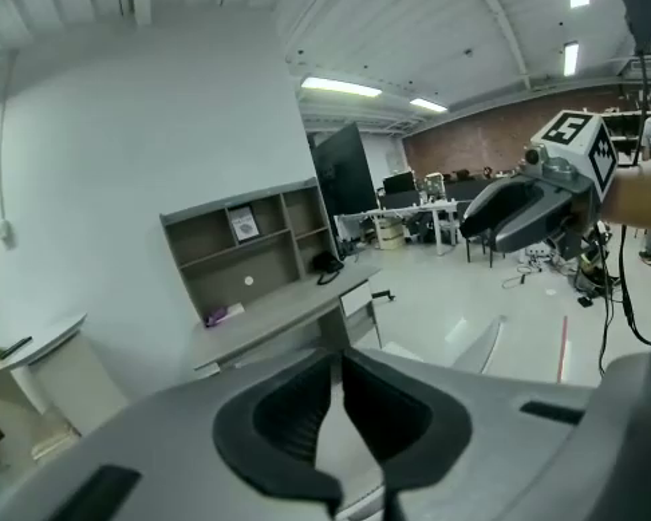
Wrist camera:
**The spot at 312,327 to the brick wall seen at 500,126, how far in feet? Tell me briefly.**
Close to 19.3 feet.

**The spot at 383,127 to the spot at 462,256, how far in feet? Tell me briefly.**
Close to 13.3 feet.

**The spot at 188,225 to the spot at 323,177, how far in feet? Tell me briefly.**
Close to 4.0 feet.

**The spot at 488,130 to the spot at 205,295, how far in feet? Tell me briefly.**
Close to 20.3 feet.

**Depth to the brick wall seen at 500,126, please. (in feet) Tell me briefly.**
I'd estimate 10.8 feet.

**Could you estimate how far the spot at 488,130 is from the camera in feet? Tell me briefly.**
It's roughly 11.5 feet from the lens.

